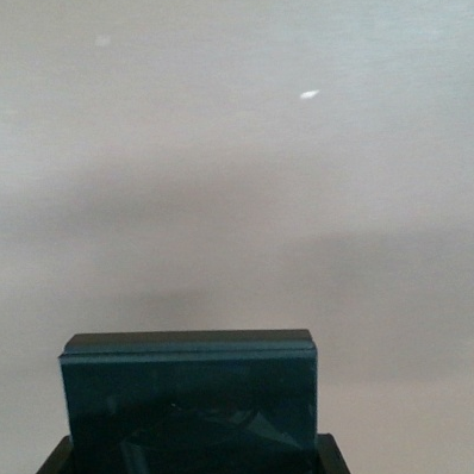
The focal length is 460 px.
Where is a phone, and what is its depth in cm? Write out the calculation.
Location: (193, 423)
Edge pixels: (74, 447), (316, 447)
Span in pixels = 316 - 74 = 242 px
True span ≈ 7.2 cm
Depth = focal length × true span / span in pixels = 460 × 7.2 / 242 = 13.7 cm
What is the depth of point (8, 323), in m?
0.264
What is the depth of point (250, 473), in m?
0.138
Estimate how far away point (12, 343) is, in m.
0.268
